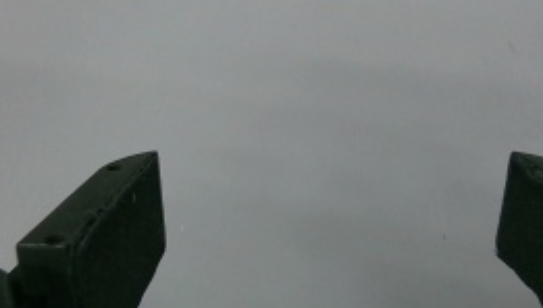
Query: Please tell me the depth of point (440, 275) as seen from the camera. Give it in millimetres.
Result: 132mm.
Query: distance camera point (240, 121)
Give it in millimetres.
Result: 171mm.
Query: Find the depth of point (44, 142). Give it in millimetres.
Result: 177mm.
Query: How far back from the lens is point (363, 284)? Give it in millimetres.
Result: 134mm.
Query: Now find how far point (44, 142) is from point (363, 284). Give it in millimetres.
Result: 129mm.
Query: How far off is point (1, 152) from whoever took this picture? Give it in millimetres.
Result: 176mm.
